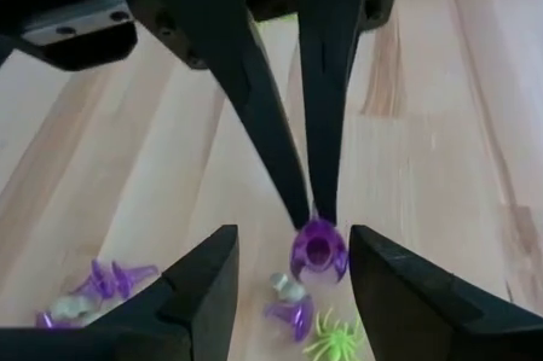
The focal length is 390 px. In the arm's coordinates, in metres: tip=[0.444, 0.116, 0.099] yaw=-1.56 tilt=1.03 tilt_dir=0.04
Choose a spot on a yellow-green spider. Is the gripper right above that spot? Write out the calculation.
Yellow-green spider: at (339, 341)
Where the gripper would land: (304, 247)
Gap right in the picture ≈ 0.020 m
Gap up in the picture ≈ 0.003 m
Picture right, in the arm's axes = (cos(yaw), sin(yaw)) = (cos(-1.56), sin(-1.56)) = (0.011, -1.000)
Picture up, in the arm's axes = (-sin(yaw), cos(yaw)) = (1.000, 0.011)
Move = gap right * picture right + gap up * picture up = 0.020 * (0.011, -1.000) + 0.003 * (1.000, 0.011) = (0.003, -0.020) m
New position = tip + move = (0.444, 0.116) + (0.003, -0.020) = (0.447, 0.096) m
Length of the move = sqrt(0.003^2 + (-0.020)^2) = 0.02022 m
Lined up (within 0.02 m)? 0.02022 >= 0.02, so no
